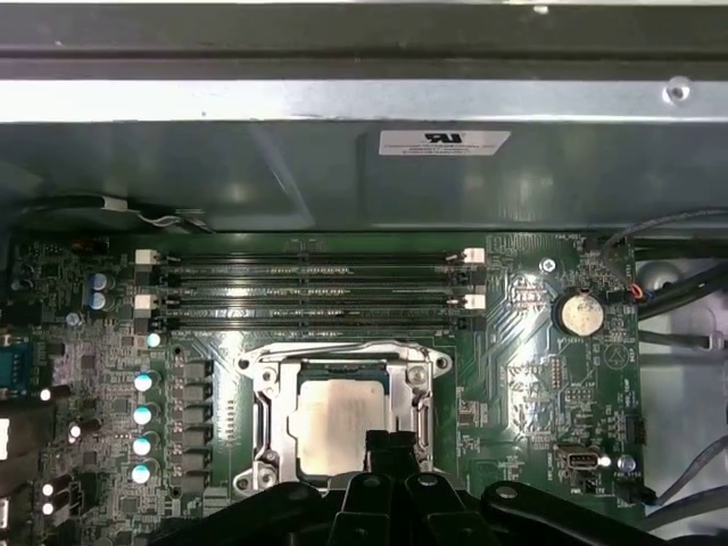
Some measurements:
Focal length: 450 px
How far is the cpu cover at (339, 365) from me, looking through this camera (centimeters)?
21.1 cm
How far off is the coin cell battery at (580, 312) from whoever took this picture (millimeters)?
211 mm
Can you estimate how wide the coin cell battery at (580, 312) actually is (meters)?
0.024 m
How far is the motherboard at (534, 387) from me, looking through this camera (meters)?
0.215 m
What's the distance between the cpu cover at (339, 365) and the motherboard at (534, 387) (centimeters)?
9.3 cm
